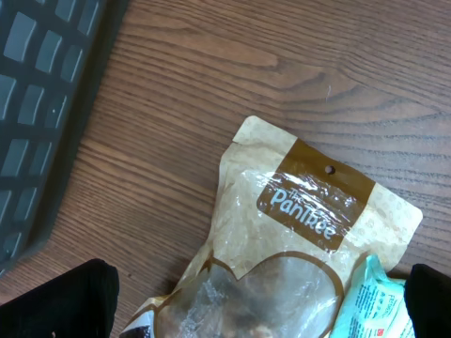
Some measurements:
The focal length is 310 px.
To bring the tool in line with the tan Panitee pouch, nudge it right.
The alignment correction needed for the teal packet in the tool frame is 8 cm right and 11 cm down.
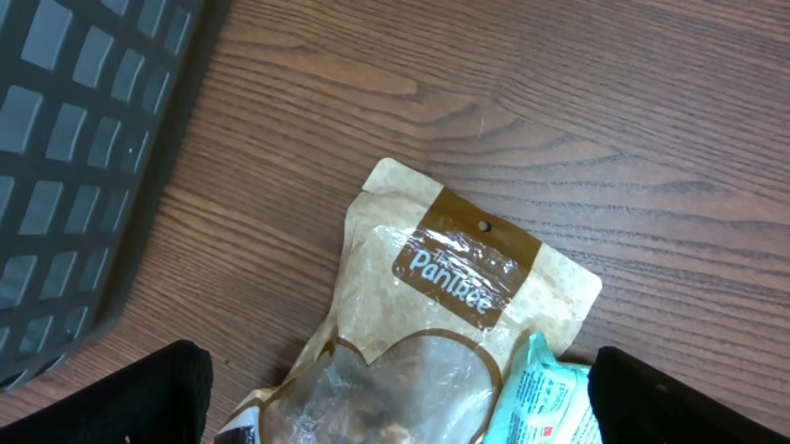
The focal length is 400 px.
To bring the tool in line with the brown Panitee snack pouch, nudge it right.
The alignment correction needed for the teal packet in the tool frame is 8 cm right and 11 cm down.
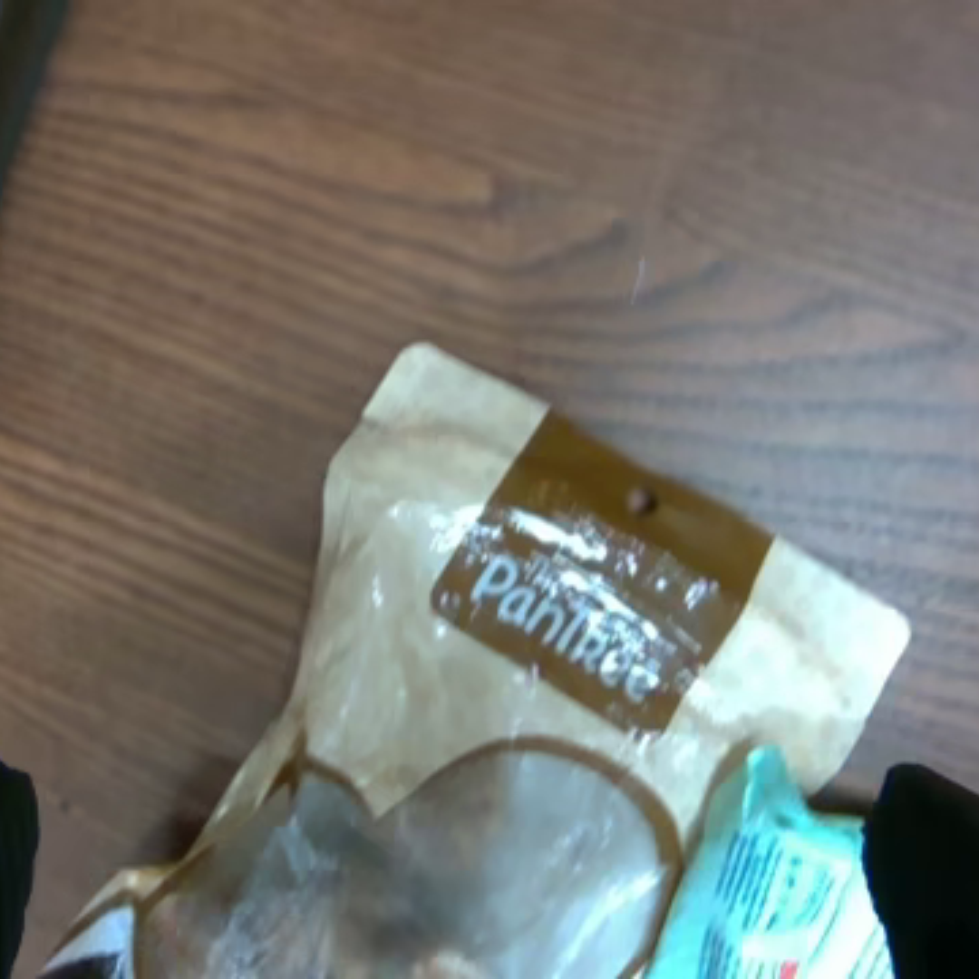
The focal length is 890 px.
To bring the tool in line with the tan Panitee pouch, nudge it right.
The alignment correction needed for the teal packet in the tool frame is 8 cm right and 11 cm down.
